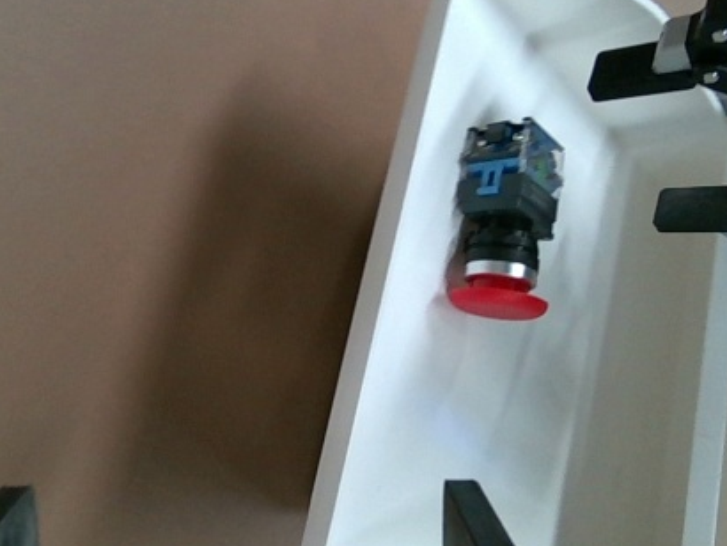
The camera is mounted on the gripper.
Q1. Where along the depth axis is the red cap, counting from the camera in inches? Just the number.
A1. 11.4

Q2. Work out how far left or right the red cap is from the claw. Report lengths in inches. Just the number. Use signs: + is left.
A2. -3.9

